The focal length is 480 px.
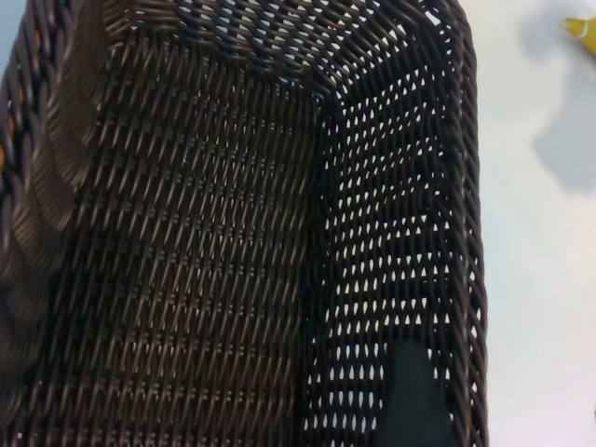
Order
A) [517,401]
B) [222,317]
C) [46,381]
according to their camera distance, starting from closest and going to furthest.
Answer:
1. [46,381]
2. [222,317]
3. [517,401]

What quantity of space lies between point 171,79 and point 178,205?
0.079m

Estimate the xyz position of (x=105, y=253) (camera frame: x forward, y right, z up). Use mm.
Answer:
(254, -104, -22)

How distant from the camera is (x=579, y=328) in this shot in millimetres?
431

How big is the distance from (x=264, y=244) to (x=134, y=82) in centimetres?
12.3

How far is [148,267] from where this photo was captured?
10.38 inches

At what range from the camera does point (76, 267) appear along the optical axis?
24.6cm

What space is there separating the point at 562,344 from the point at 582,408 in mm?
54

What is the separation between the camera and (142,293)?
0.259 metres

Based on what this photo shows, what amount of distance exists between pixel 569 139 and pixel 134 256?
17.03 inches

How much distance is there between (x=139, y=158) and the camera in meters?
0.275

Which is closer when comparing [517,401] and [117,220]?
[117,220]

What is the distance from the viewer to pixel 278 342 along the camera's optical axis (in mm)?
291

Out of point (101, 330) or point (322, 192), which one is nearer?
point (101, 330)

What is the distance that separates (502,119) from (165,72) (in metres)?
0.307

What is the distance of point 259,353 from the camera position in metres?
0.283

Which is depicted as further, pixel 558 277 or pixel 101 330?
pixel 558 277

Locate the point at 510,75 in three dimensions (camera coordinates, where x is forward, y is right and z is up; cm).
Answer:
(46.6, 19.9, 13.0)

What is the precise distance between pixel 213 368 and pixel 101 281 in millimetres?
77

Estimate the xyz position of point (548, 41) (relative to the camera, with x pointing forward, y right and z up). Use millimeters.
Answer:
(508, 257, 178)

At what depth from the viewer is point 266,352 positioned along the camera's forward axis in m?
0.286

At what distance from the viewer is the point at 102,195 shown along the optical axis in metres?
0.260

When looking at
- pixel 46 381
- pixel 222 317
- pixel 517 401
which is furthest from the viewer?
pixel 517 401
